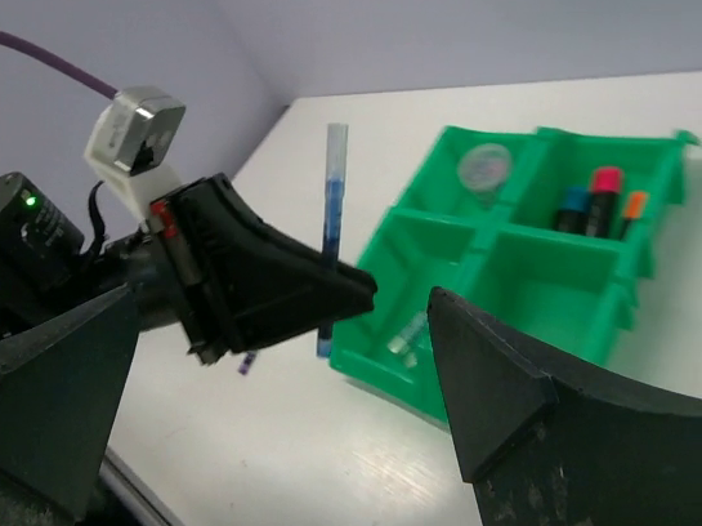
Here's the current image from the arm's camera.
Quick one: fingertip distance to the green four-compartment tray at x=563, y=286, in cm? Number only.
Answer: 41.2
